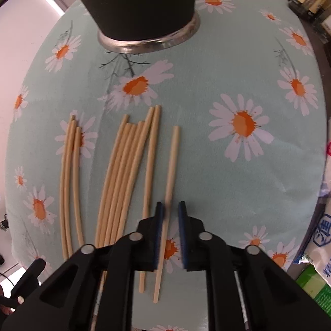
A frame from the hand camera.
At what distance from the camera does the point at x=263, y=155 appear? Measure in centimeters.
11.9 cm
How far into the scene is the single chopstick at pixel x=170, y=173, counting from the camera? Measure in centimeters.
12.6 cm
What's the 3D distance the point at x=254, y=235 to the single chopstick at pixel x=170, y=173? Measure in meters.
0.103 m
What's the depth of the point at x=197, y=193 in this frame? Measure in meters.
0.126 m
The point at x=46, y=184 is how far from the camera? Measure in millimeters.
137 mm
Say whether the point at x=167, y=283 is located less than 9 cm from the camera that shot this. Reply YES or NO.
NO
